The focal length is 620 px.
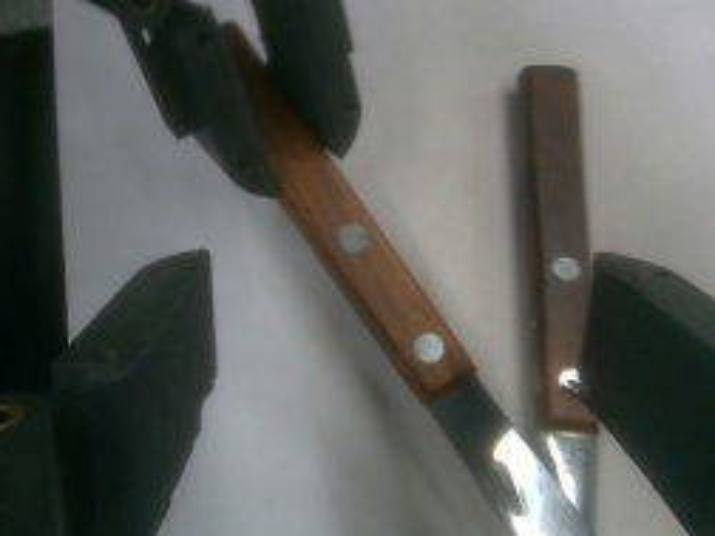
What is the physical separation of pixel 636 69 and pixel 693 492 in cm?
14.4

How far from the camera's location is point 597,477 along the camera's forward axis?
139 millimetres

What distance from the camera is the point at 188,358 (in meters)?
0.083

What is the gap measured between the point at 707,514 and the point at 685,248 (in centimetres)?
10.4

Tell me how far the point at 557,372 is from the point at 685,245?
0.056m

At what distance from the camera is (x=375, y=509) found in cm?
13.5

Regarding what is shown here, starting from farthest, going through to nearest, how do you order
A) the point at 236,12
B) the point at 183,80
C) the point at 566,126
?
the point at 236,12
the point at 566,126
the point at 183,80

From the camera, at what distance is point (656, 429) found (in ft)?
0.268

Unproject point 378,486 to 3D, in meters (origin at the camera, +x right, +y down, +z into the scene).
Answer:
(0.005, 0.048, 0.137)

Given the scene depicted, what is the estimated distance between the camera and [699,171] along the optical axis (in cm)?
17.0

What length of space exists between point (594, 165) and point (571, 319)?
1.99 inches

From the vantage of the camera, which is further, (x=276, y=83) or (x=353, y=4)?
(x=353, y=4)

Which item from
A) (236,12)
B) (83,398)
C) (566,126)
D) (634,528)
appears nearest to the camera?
(83,398)

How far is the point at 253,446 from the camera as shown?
13.8cm

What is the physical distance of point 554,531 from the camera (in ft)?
0.384

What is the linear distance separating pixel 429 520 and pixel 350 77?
0.097 metres

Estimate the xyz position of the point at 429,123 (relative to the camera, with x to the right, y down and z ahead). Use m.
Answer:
(0.020, -0.041, 0.173)

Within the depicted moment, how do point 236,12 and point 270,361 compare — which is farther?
point 236,12

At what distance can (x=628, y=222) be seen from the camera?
164 millimetres

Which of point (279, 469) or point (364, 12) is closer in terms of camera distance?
point (279, 469)

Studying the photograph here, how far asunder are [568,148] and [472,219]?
3.1 centimetres

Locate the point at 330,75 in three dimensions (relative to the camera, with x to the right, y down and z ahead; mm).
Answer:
(-6, -41, 128)

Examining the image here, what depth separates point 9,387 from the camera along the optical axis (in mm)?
189
